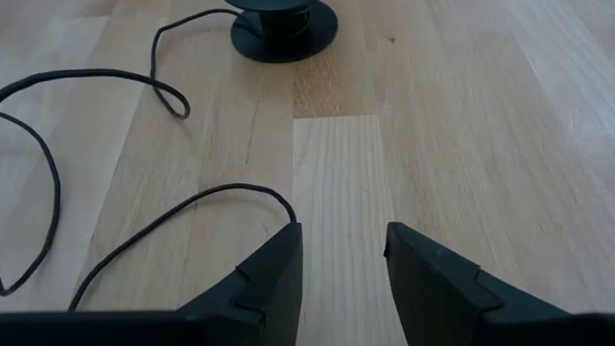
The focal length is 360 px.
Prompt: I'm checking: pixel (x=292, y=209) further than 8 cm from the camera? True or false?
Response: True.

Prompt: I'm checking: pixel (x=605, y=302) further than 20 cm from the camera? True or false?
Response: False.

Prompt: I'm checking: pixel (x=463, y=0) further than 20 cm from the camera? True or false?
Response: True.

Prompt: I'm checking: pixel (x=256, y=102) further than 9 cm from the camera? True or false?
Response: True.

